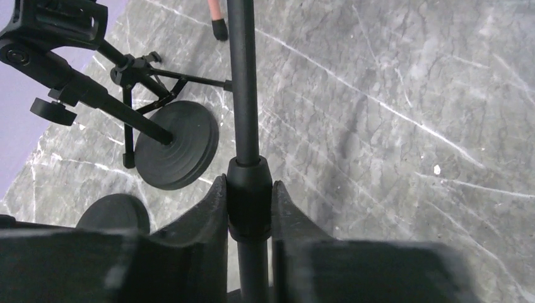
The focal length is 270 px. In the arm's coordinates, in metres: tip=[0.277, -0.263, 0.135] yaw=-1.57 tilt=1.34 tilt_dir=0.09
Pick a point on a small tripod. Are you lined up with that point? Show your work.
Small tripod: at (50, 24)
Going straight down, the gripper lands at: (255, 185)
Error right in the picture: about -0.114 m
Error up in the picture: about 0.098 m
Picture right, in the arm's axes = (cos(yaw), sin(yaw)) = (cos(-1.57), sin(-1.57)) = (0.001, -1.000)
Picture up, in the arm's axes = (-sin(yaw), cos(yaw)) = (1.000, 0.001)
Move = error right * picture right + error up * picture up = -0.114 * (0.001, -1.000) + 0.098 * (1.000, 0.001) = (0.098, 0.114) m
Target = tip + move = (0.277, -0.263) + (0.098, 0.114) = (0.375, -0.149) m
Length of the move = sqrt(0.098^2 + 0.114^2) = 0.150 m
Lined up (within 0.02 m)? 0.150 >= 0.02, so no
